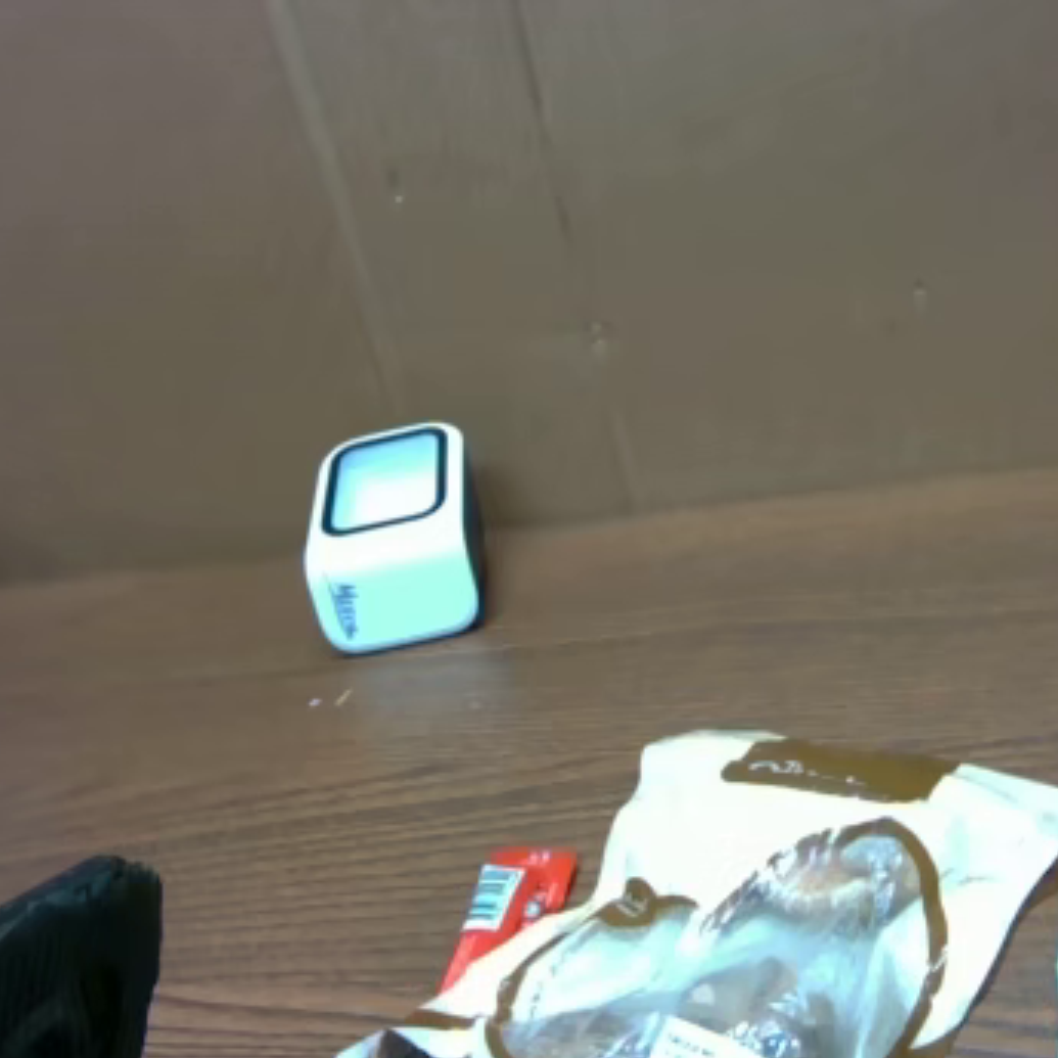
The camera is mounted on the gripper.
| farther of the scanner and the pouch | The scanner |
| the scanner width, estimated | 0.094 m |
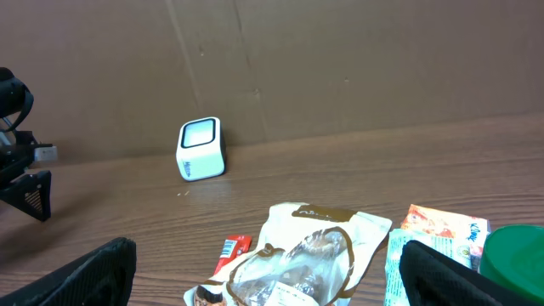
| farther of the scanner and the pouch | The scanner |
